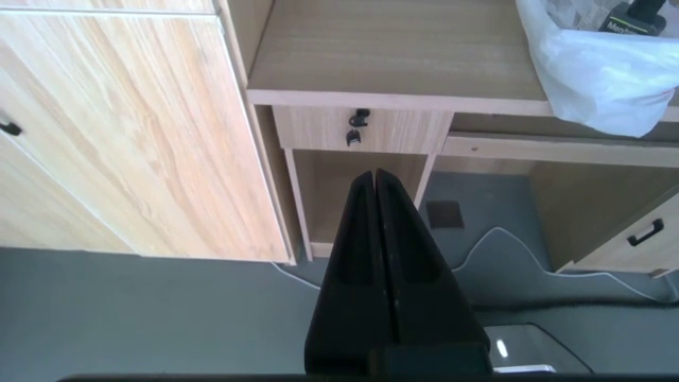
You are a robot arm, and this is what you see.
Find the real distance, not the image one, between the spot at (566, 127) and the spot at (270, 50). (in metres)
0.520
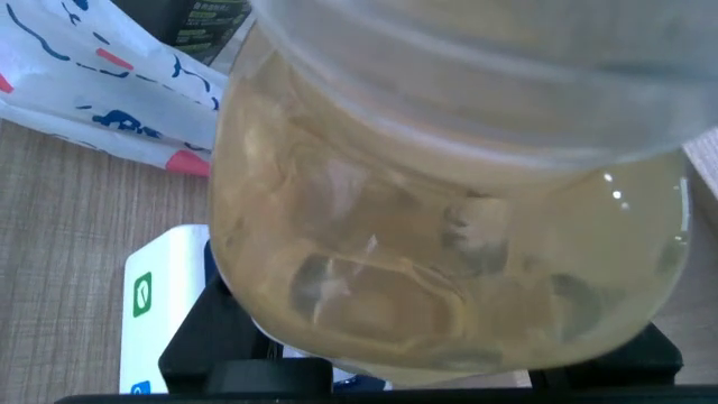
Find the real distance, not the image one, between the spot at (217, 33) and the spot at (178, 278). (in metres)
0.138
